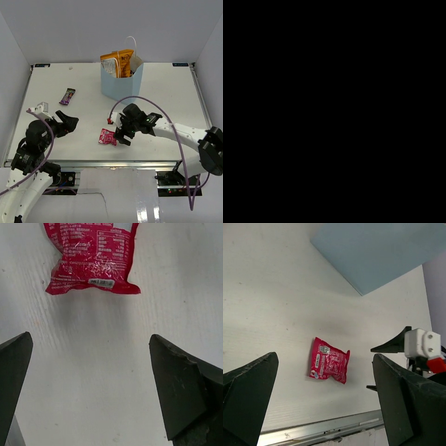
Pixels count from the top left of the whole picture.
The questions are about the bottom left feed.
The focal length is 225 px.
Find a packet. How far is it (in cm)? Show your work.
Position in the image: (94, 233)
Edge pixels: (46, 234), (135, 234)
Span in pixels = 135 - 46 = 89 px
Real span ≈ 7.6 cm
Depth = focal length × real span / span in pixels = 225 × 7.6 / 89 = 19.2 cm
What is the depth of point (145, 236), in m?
0.199
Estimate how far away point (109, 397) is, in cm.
23.4
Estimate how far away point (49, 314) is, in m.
0.214
